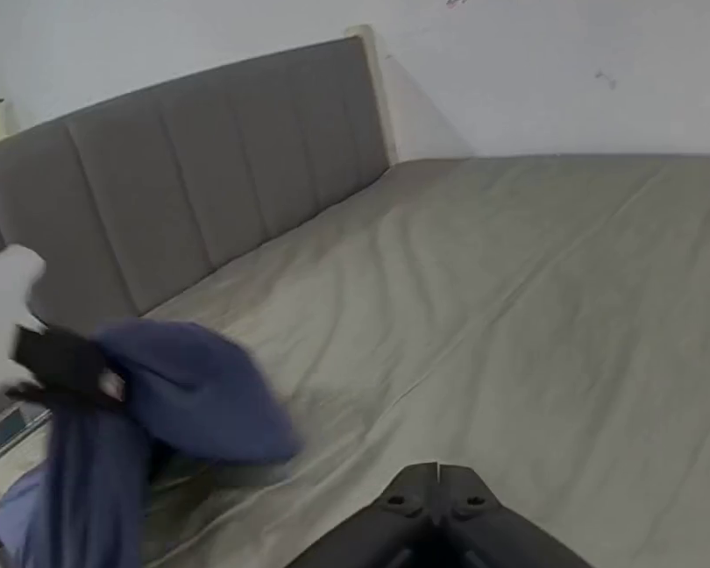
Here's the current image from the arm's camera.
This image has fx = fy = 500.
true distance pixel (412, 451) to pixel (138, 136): 26.0 in
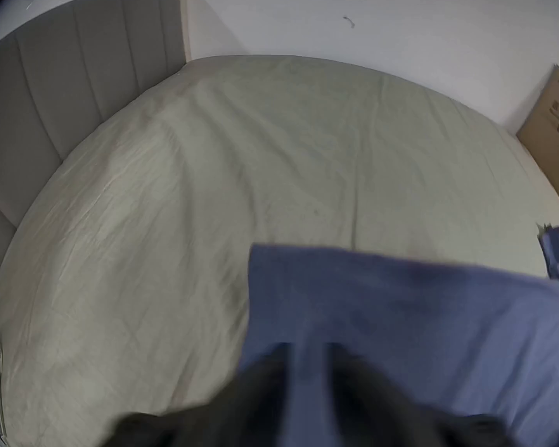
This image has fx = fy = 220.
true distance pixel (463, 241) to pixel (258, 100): 15.2 in
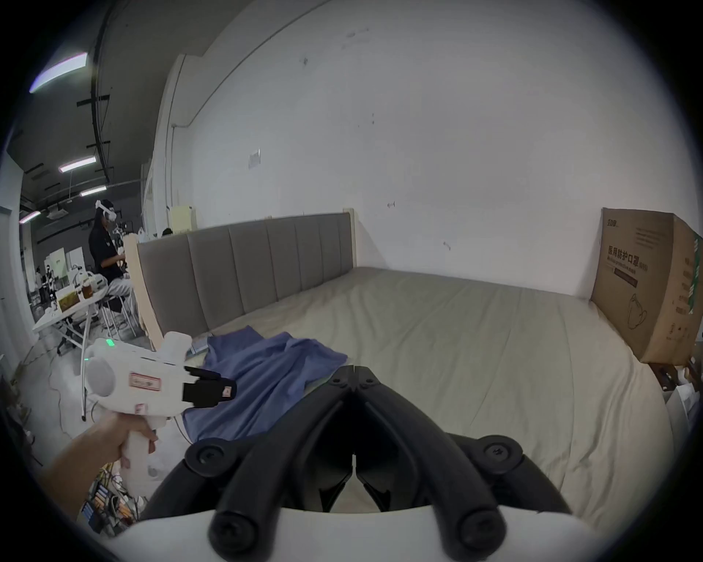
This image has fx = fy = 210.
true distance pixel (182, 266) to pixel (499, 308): 43.7 in
